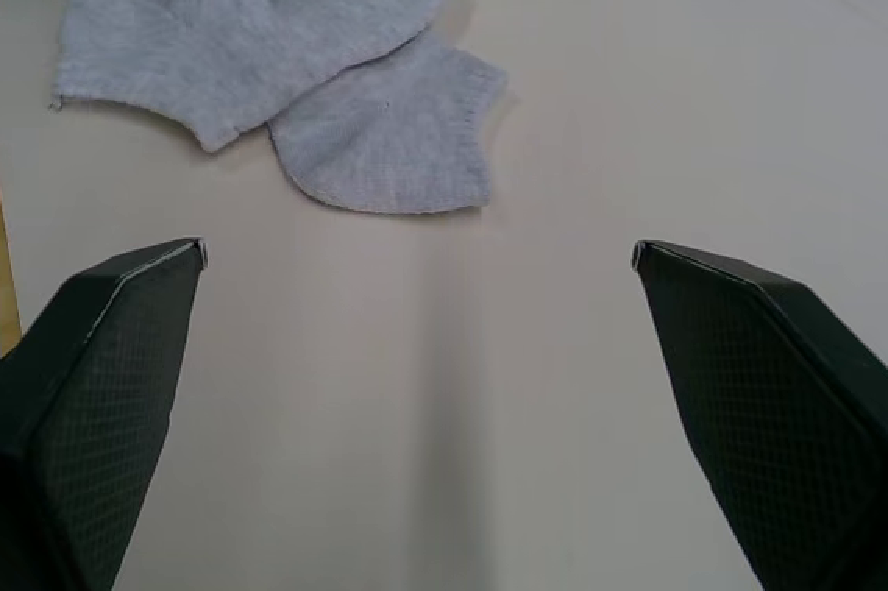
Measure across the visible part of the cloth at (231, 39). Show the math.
Real size ≈ 17.3 cm
Opposite edges: (66, 16), (505, 78)
Size in the image = √((505 - 66)² + (78 - 16)²) = 443 px
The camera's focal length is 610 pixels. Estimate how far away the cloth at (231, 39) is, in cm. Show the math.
Distance = focal length × real size / size in the image = 610 × 17.3 / 443 = 23.8 cm
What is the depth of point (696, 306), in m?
0.085
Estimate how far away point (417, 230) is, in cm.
19.1
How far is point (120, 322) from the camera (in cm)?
7.0
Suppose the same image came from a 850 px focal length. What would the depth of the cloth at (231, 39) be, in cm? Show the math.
Distance = focal length × real size / size in the image = 850 × 17.3 / 443 = 33.2 cm
